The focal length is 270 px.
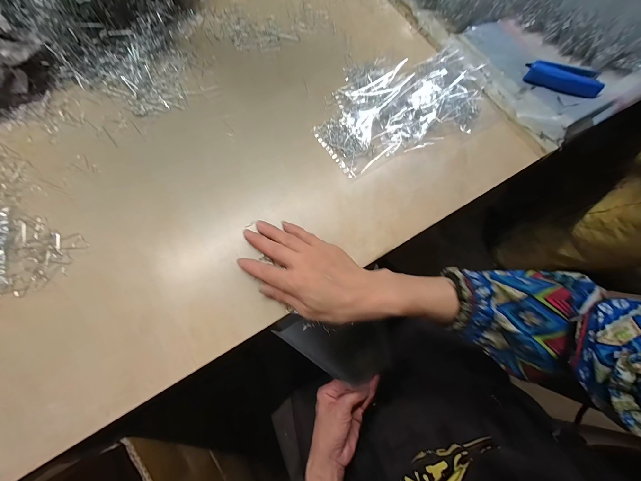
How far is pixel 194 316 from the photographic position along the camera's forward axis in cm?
30.4

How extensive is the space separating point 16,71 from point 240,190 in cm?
34.2

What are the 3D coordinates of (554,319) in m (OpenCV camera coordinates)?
(0.203, 0.069, 0.233)

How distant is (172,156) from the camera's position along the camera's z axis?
0.366m

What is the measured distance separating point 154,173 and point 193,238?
111 mm

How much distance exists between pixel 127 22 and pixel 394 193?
1.467 ft

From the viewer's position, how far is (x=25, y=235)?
0.319 m

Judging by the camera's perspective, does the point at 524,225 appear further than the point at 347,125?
Yes

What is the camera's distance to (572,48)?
1.384 ft

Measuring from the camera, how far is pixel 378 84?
1.258 ft

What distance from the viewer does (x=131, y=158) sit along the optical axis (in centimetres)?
36.0

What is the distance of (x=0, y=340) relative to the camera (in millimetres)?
289

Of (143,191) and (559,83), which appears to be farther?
(559,83)

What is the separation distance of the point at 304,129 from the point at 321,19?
21.2 cm

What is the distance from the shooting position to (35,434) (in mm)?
270

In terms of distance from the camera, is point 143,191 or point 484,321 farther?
point 143,191

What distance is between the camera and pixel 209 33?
41.8 centimetres

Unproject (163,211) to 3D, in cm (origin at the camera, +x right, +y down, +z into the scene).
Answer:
(-20.0, -3.7, 34.3)

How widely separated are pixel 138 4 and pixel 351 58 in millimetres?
311

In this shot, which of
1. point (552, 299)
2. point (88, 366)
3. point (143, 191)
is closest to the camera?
point (552, 299)

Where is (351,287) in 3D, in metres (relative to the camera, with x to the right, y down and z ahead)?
(0.031, 0.046, 0.263)

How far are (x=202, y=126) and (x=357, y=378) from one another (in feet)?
1.349

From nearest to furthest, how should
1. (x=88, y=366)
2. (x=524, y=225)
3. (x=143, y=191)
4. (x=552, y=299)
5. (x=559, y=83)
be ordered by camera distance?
(x=552, y=299)
(x=88, y=366)
(x=143, y=191)
(x=559, y=83)
(x=524, y=225)
